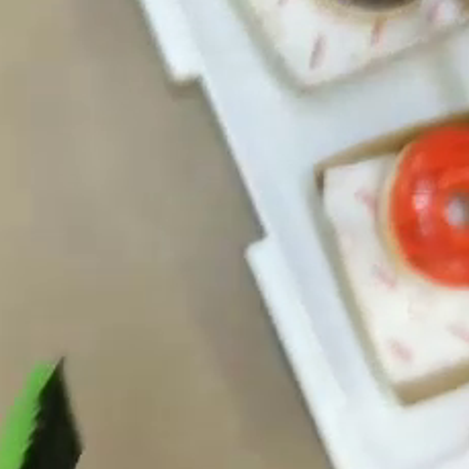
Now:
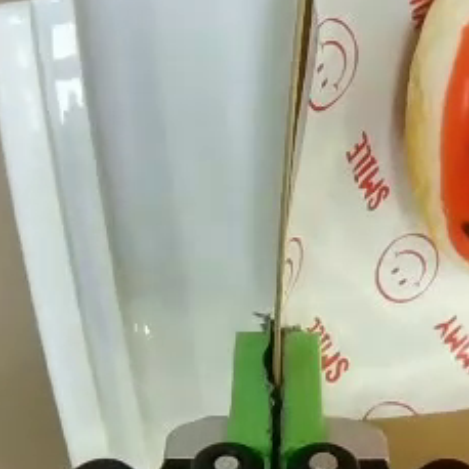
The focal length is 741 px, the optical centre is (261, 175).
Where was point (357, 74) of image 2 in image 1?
[387, 235]
